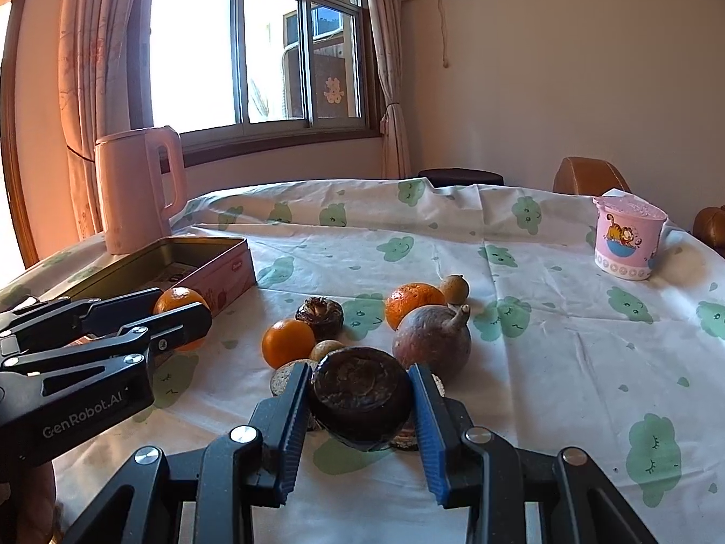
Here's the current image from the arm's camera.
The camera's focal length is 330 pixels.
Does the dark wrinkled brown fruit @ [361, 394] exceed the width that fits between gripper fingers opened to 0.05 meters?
No
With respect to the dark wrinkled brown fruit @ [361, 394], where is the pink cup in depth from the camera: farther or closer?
Farther
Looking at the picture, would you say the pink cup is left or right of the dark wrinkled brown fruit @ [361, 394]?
Right
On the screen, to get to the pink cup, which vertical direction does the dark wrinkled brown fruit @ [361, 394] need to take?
Up
